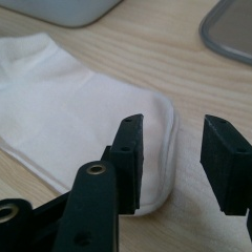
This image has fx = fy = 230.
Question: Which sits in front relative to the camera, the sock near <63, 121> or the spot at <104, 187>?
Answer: spot at <104, 187>

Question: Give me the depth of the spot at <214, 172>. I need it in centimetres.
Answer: 8.0

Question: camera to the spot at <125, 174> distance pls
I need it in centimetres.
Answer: 7.4

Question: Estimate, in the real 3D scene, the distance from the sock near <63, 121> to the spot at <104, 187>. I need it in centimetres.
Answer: 10.7

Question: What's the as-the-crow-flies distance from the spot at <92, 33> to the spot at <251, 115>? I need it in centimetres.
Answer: 16.5

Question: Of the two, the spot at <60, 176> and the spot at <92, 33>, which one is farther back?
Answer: spot at <92, 33>

